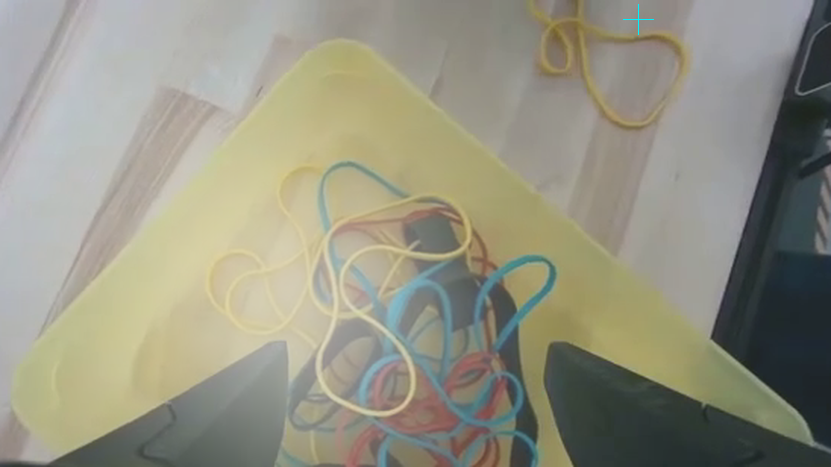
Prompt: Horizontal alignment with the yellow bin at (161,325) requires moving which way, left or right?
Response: left

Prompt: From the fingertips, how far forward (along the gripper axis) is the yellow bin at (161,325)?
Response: roughly 4.7 in

